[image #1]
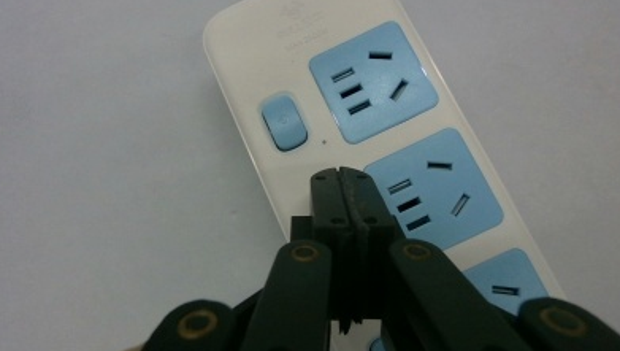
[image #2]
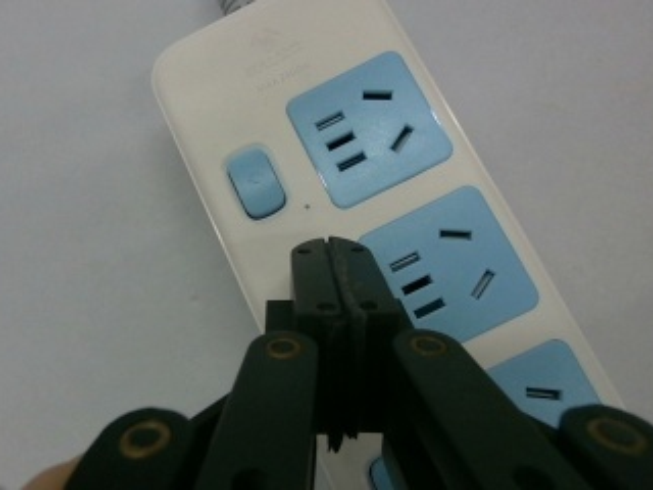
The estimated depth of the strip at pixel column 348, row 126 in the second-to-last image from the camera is 4.5 inches.
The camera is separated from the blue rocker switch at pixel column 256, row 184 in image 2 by 4.6 inches.
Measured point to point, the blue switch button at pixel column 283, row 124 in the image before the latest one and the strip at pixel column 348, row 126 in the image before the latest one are 0.9 inches apart.
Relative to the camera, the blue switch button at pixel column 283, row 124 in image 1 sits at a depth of 4.6 inches.
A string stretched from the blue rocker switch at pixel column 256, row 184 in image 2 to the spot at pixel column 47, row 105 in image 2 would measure 3.9 inches.
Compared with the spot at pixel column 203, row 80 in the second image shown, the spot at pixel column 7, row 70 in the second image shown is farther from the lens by 1.4 inches.
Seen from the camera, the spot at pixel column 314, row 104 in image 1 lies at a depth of 4.6 inches.
